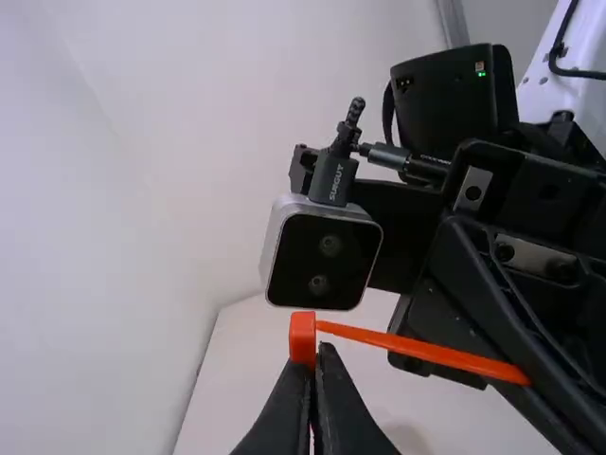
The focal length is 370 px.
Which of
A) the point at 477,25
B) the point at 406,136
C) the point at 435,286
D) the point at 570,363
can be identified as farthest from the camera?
the point at 477,25

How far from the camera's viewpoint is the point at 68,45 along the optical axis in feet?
2.635

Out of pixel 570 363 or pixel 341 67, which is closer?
pixel 570 363

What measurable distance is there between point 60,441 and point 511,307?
55.4 cm

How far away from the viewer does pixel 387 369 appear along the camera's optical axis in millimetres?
594

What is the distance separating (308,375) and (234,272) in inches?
37.65

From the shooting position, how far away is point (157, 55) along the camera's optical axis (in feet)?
2.697

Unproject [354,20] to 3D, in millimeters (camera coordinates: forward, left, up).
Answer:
(818, -97, 470)

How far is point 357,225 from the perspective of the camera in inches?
5.62

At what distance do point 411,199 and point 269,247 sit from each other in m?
0.062

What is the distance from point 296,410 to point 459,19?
3.115ft

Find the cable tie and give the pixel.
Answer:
[417, 353]

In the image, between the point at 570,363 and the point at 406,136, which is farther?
the point at 406,136

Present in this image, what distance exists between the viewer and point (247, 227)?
3.173 feet

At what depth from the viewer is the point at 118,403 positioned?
0.558m

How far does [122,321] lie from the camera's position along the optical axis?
64.1 cm

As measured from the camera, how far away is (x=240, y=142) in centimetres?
89.4

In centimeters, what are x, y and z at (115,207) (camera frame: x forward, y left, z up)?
(75.9, 40.5, 5.0)
